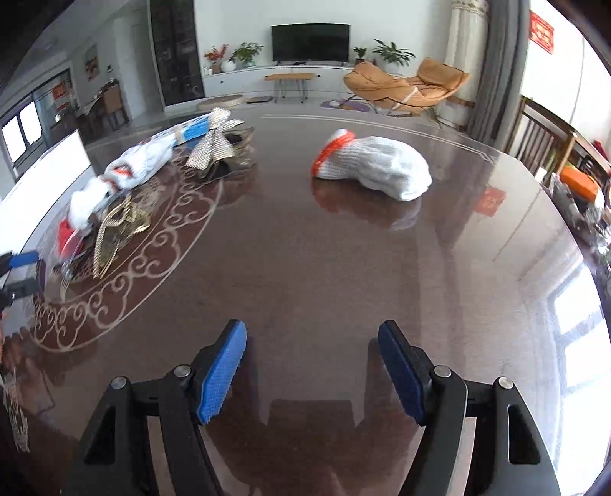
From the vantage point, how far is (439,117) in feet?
6.587

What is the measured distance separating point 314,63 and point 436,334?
3004 millimetres

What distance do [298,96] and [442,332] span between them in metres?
2.883

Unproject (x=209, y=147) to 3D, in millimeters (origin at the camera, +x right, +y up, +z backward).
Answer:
(-98, 104, -212)

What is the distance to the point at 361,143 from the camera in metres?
0.208

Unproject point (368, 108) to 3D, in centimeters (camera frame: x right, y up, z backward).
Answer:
(58.6, 135.7, -193.3)

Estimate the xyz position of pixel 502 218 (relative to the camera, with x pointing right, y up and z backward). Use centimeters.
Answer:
(22.8, 4.0, -20.2)

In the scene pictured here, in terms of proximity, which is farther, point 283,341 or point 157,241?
point 157,241

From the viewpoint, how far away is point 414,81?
1.662 meters

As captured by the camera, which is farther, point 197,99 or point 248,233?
point 197,99

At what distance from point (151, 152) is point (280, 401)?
314mm

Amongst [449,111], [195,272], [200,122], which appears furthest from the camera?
[449,111]

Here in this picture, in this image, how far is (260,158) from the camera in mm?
270

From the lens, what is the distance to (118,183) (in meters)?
0.235

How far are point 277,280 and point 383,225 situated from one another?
0.098 metres

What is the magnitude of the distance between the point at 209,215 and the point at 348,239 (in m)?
0.126

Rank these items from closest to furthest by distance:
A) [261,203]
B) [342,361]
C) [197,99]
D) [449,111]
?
[342,361] → [261,203] → [449,111] → [197,99]

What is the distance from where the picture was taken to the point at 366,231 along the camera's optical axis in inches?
7.22

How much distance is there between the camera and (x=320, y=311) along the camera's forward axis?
0.460ft

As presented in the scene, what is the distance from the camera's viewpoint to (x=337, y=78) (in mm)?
2139

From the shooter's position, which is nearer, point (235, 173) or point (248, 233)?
point (248, 233)

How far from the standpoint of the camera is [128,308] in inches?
5.64

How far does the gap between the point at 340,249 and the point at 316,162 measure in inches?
4.04
